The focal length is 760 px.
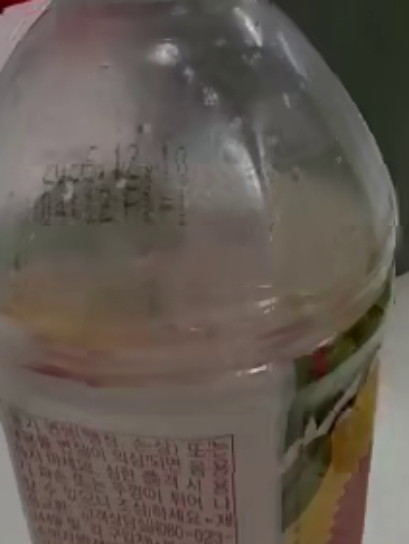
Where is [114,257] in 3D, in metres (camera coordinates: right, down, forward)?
(-0.011, -0.002, 0.090)

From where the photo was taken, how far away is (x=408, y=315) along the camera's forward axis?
0.345 meters

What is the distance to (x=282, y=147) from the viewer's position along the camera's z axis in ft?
0.306

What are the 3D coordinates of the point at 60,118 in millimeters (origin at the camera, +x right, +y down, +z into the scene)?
(-17, -19, 92)

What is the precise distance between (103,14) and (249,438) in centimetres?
5.6

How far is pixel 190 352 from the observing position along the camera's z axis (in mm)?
92

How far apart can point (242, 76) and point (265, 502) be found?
58 mm

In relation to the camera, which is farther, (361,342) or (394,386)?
(394,386)

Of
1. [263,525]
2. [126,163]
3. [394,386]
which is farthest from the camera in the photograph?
[394,386]

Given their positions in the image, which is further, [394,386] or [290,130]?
[394,386]

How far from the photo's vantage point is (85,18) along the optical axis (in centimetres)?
9.1

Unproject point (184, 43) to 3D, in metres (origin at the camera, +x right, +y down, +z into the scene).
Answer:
(-0.002, -0.027, 0.090)

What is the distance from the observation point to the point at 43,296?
0.093 meters

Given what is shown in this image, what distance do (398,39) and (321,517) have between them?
0.221 meters

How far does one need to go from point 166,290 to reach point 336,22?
0.716ft

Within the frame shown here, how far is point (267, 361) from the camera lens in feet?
0.312

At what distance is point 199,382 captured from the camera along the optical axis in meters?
0.094

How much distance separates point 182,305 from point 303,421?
0.026m

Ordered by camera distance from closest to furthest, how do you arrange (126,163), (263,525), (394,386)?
(126,163) < (263,525) < (394,386)

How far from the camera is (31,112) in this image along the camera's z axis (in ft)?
0.310

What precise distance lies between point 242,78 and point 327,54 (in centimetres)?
20.8

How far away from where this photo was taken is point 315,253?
9.5 cm
